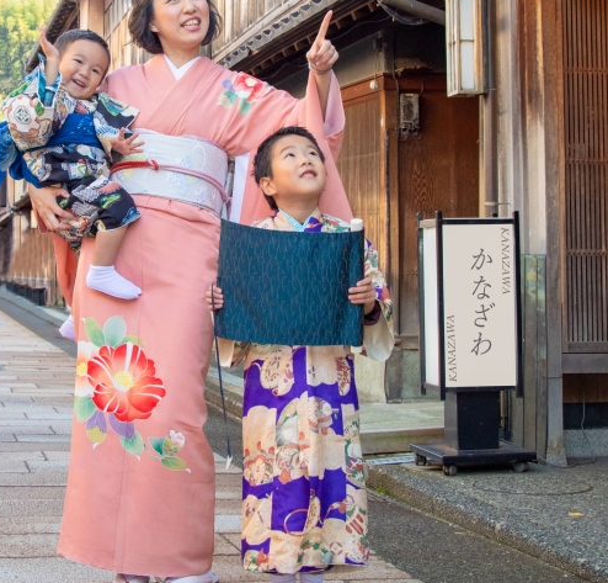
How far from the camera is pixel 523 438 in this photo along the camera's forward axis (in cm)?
703

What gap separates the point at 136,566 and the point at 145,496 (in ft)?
0.80

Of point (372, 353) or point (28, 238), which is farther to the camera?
point (28, 238)

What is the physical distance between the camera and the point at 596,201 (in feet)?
22.9

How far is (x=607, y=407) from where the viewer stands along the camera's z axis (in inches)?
288

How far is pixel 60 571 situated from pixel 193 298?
1.29 m

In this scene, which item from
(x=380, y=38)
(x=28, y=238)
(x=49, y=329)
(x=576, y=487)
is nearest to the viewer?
(x=576, y=487)

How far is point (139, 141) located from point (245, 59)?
8.02 meters

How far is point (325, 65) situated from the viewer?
3850 mm

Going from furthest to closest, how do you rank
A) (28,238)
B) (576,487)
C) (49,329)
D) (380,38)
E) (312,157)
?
1. (28,238)
2. (49,329)
3. (380,38)
4. (576,487)
5. (312,157)

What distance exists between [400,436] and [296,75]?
5.99 m

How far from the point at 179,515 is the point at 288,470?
18.5 inches

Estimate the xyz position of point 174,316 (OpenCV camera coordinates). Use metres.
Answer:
(-0.48, 0.09, 3.92)

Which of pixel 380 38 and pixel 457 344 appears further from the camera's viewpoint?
pixel 380 38

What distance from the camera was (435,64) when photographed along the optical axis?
9.87 meters

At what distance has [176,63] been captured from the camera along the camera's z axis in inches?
164

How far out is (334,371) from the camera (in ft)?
12.3

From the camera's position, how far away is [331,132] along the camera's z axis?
158 inches

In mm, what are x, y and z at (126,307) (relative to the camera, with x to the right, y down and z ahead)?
(-660, 60, 3937)

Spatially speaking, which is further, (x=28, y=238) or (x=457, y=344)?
(x=28, y=238)

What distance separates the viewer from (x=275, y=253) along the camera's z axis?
12.2 ft

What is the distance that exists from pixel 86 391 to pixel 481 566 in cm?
201

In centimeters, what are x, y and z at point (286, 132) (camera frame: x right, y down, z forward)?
(-6, -57, 382)
